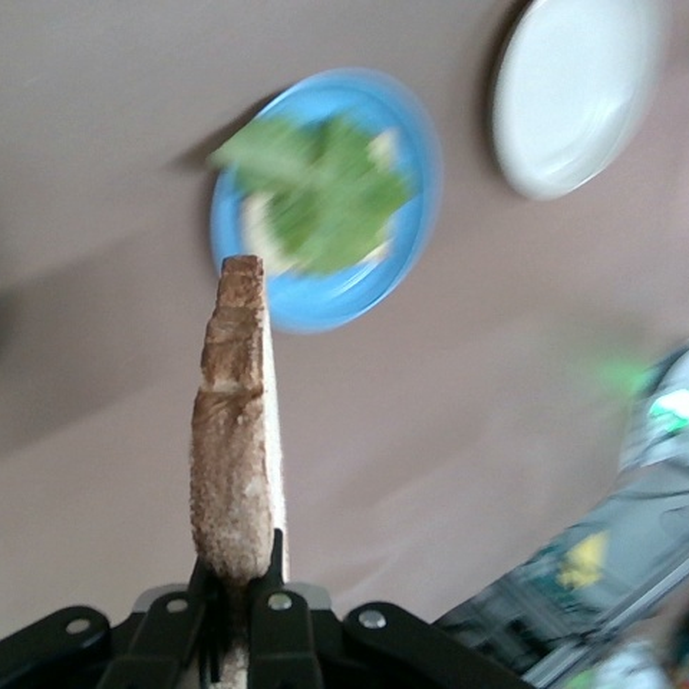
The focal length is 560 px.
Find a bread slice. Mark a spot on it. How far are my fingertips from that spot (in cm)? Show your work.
Where the fingertips would meet: at (243, 561), depth ≈ 16.4 cm
Bread slice: at (237, 481), depth ≈ 12.5 cm
Ahead = object depth − fingertip depth = 12.5 − 16.4 = -3.9 cm
Right of the fingertips ≈ 0.1 cm
Down from the fingertips ≈ -3.3 cm
Distance = √(ahead² + right² + down²) = √((-3.9)² + 0.1² + (-3.3)²) = 5.1 cm
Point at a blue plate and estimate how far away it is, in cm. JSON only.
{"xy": [305, 302], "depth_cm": 48.0}
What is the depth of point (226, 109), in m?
0.397
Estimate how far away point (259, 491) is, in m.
0.126
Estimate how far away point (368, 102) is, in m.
0.434
